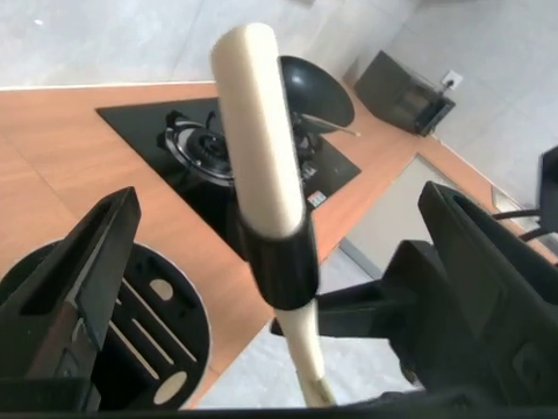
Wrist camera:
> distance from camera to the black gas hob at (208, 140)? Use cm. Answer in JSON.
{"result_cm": 71.5}
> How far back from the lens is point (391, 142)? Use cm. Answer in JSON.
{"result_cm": 145.1}
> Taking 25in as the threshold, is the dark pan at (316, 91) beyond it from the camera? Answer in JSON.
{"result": true}
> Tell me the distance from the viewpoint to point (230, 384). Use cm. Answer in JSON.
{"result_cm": 141.5}
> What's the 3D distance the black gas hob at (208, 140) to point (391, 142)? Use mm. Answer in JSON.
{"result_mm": 927}
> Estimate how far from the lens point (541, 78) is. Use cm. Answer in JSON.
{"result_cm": 149.9}
